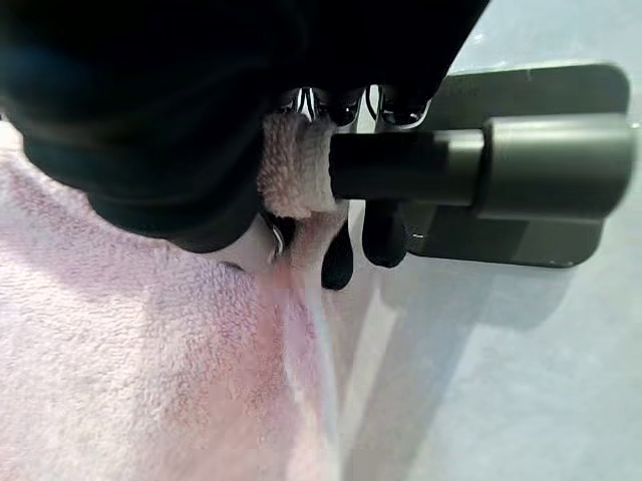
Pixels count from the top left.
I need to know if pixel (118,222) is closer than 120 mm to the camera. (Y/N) Y
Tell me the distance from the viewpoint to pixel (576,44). 13.8 cm
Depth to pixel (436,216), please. 17.2 cm
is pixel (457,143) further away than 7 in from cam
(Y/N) N
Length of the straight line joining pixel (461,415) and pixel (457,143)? 16.6 cm
